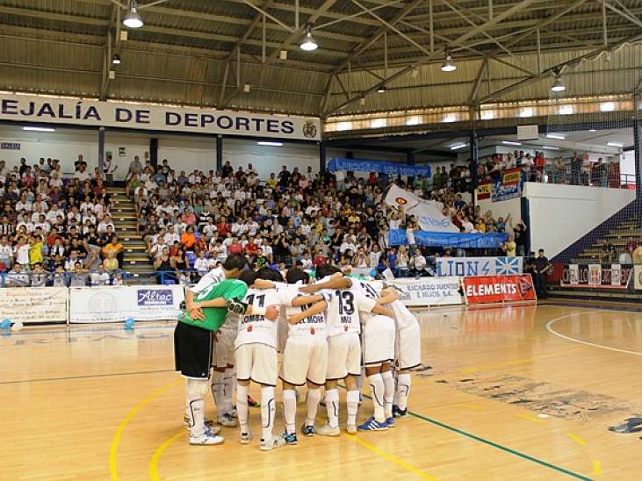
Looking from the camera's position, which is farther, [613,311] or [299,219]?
[299,219]

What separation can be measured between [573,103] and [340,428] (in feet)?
86.1

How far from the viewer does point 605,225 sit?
26.0 m

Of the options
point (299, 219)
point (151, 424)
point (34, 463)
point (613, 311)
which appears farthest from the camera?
point (299, 219)

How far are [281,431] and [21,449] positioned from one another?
2527 mm

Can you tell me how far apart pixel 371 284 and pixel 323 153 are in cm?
2297

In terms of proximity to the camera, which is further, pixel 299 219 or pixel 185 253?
pixel 299 219

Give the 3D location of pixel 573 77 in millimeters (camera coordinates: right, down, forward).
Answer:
(12290, -7915, 28241)

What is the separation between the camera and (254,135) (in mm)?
27252

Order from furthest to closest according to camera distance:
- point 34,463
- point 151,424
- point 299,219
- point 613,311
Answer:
1. point 299,219
2. point 613,311
3. point 151,424
4. point 34,463

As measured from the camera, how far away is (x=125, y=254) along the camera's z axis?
66.4 feet

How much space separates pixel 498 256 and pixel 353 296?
18.6 metres

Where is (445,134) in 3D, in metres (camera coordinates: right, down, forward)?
(6.18, -5.25, 28.82)

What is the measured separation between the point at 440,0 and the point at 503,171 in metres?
9.26

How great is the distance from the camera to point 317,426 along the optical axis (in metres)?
6.33

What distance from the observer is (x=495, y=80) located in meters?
28.1

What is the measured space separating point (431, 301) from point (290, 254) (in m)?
5.30

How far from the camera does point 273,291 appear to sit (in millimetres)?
5817

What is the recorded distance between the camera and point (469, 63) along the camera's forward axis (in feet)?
90.2

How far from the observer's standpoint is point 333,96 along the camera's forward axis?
29.0 metres

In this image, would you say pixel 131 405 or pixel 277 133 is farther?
pixel 277 133

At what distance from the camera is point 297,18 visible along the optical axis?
60.5 ft

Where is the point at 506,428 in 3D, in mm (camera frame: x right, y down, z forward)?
(1945, 1977, 6100)
